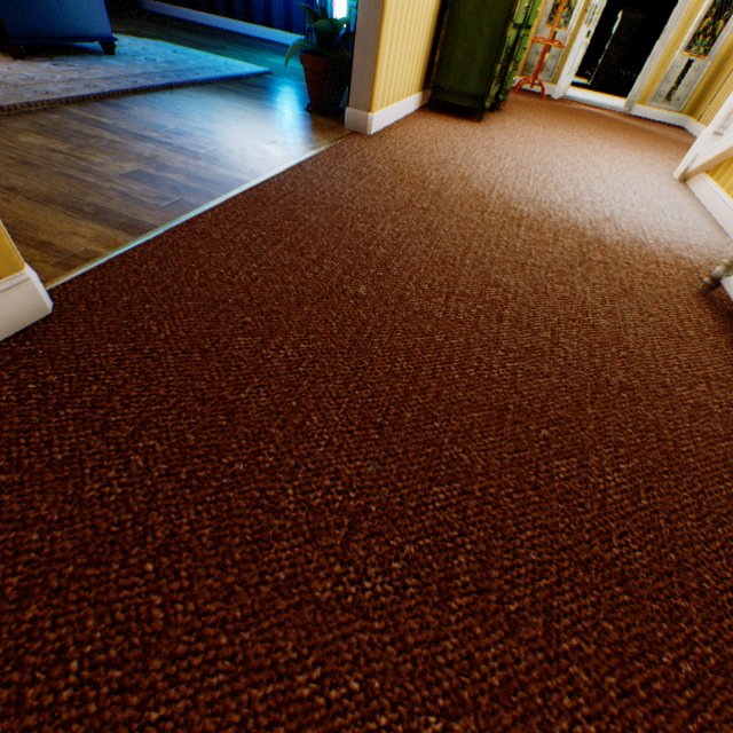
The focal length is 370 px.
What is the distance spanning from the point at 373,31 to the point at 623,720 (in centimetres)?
394

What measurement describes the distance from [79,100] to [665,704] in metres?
4.33

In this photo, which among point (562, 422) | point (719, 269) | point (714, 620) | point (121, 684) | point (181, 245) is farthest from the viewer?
point (719, 269)

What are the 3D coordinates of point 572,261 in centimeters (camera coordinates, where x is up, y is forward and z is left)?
(60, 210, -118)

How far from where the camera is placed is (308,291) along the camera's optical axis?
1.53 m

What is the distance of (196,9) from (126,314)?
8995 millimetres

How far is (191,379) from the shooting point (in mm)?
1123

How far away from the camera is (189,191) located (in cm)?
201

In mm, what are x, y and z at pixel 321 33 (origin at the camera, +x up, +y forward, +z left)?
(2864, 3154, 389)

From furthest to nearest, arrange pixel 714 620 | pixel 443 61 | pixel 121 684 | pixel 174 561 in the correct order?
pixel 443 61
pixel 714 620
pixel 174 561
pixel 121 684

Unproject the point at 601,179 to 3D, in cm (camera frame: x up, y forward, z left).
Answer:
(175, 343, -220)

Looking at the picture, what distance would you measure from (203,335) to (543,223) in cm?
226

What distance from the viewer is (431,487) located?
989mm

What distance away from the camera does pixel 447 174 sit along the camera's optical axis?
9.39 feet

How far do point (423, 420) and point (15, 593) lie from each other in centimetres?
99

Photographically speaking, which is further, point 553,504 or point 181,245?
point 181,245

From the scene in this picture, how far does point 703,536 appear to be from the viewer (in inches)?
39.6

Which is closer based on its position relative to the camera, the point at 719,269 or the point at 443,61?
the point at 719,269

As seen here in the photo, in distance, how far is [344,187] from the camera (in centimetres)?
238

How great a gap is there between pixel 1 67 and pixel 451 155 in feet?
12.4

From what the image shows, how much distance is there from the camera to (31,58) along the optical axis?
3.29m

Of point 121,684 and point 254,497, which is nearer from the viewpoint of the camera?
point 121,684

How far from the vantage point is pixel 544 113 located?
556 centimetres
